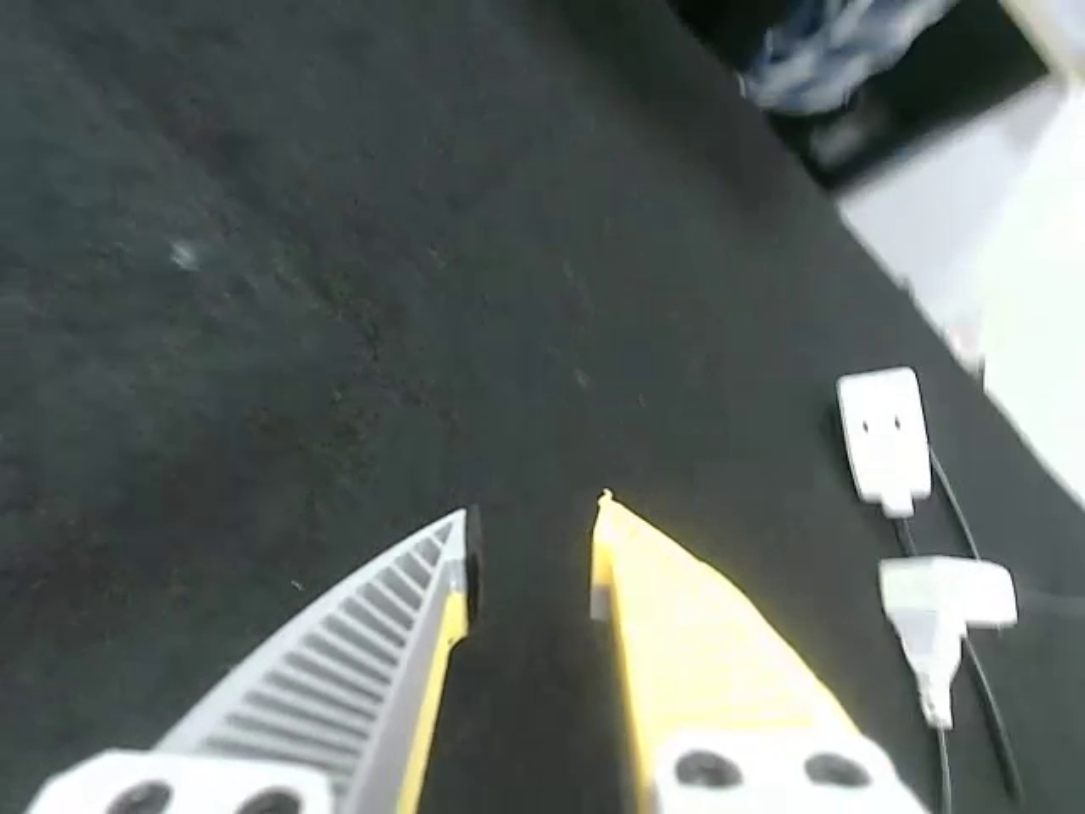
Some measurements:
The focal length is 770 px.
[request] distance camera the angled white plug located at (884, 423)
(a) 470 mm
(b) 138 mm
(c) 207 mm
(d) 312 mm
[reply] (d)
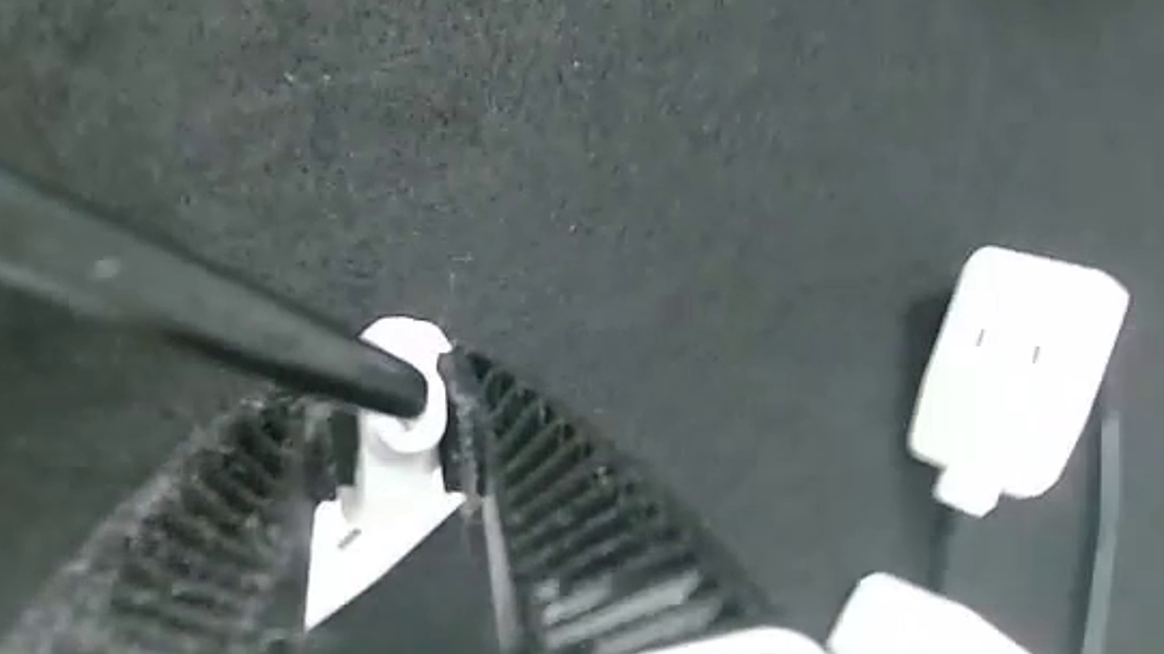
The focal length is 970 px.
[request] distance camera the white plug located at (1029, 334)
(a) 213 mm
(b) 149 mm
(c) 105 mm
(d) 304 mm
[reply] (a)
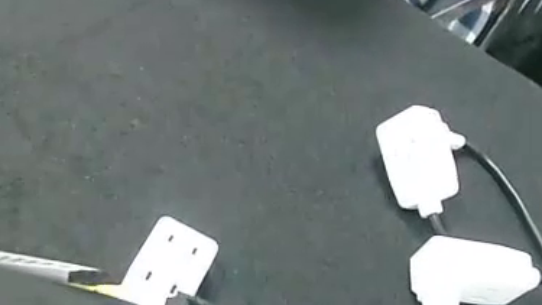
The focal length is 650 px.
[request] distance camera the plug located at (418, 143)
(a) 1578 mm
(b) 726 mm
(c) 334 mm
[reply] (c)
